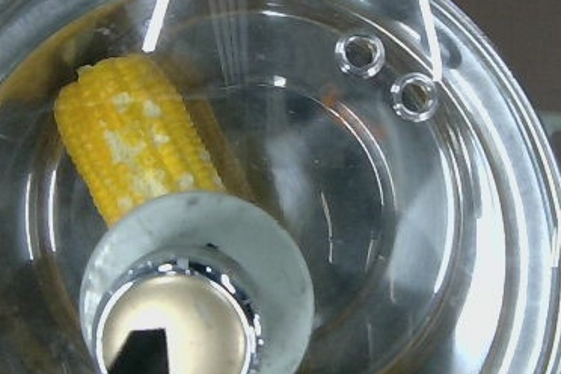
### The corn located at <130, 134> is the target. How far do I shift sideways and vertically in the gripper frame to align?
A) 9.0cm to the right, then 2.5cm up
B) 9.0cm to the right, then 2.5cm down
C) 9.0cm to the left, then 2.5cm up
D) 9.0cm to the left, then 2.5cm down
C

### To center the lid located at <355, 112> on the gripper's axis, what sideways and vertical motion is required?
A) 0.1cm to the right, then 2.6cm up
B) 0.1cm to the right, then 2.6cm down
A

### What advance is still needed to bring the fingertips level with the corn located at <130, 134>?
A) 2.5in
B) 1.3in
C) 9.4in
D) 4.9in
D

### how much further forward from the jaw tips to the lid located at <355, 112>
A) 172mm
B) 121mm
A

